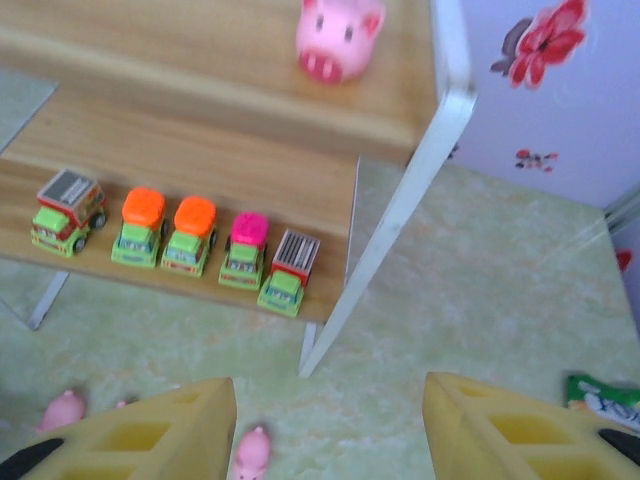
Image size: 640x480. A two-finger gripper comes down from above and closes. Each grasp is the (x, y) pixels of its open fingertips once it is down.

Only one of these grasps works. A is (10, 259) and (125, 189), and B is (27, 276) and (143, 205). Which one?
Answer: A

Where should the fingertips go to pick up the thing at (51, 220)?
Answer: [[36, 264], [104, 185]]

